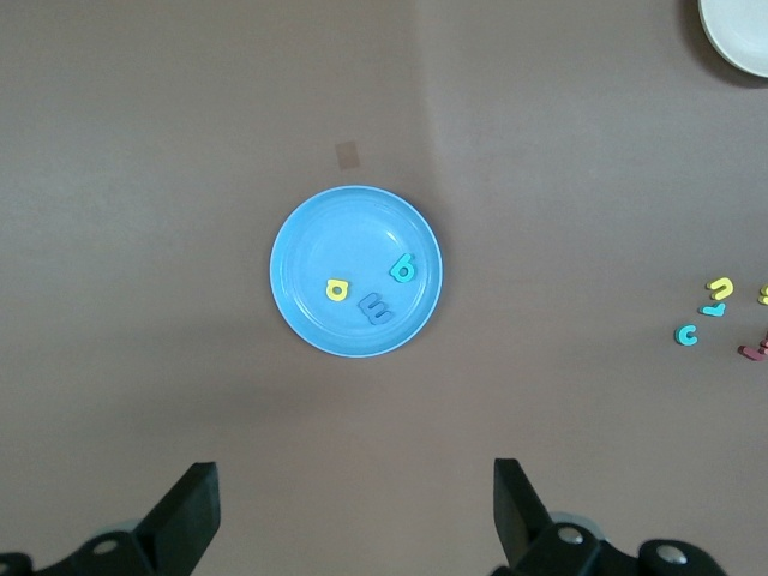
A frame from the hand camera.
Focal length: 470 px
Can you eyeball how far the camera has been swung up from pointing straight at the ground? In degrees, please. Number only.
7
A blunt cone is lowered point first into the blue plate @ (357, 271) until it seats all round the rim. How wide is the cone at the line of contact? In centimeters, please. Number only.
18.6
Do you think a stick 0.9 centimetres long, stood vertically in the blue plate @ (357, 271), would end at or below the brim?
yep
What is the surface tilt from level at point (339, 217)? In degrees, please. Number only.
11
